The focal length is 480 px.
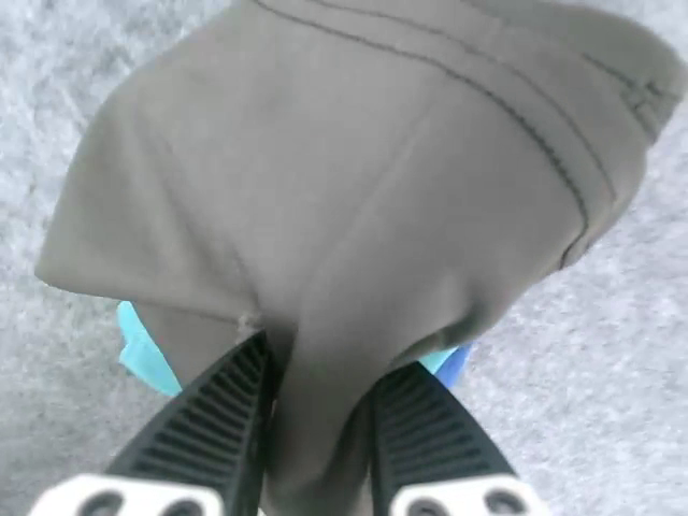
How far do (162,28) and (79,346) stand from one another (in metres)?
0.153

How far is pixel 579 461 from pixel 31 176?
35.7cm

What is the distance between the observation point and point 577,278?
28.5 cm

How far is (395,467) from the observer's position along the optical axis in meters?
0.085

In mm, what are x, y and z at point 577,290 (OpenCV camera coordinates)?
(132, 19, 288)

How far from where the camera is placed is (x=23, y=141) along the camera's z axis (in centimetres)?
20.8

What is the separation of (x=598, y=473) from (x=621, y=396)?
0.195 ft

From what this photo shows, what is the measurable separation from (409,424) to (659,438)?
1.064 ft

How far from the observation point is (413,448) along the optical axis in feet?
0.293

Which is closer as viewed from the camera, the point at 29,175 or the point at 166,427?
the point at 166,427

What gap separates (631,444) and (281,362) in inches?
12.08

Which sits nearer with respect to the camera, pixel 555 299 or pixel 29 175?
pixel 29 175

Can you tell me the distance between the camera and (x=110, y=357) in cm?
24.0

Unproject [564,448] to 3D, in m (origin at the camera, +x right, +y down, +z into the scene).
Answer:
(0.138, 0.125, 0.319)

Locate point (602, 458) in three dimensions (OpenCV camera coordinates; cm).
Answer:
(16.8, 13.5, 32.8)

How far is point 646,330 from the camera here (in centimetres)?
30.6

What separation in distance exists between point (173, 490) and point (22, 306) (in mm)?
198

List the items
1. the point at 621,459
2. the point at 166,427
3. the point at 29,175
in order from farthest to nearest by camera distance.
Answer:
the point at 621,459
the point at 29,175
the point at 166,427

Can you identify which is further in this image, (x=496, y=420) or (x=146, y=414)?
(x=496, y=420)

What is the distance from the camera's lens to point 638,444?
0.332 m

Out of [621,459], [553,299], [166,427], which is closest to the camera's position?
[166,427]

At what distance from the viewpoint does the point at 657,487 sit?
34.7 centimetres

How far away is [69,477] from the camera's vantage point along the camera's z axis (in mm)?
251
